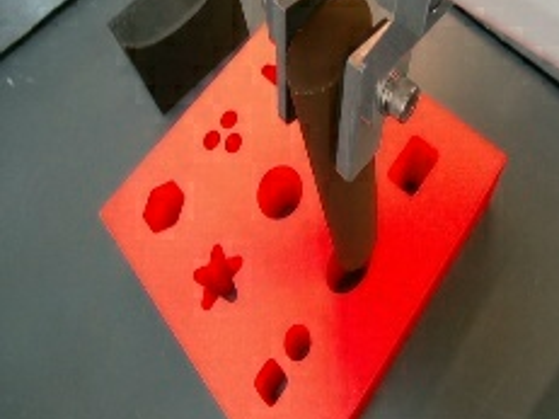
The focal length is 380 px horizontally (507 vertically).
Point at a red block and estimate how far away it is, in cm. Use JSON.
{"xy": [291, 364], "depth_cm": 24.1}
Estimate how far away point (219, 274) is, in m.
0.287
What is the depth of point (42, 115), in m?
0.435
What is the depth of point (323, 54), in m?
0.126
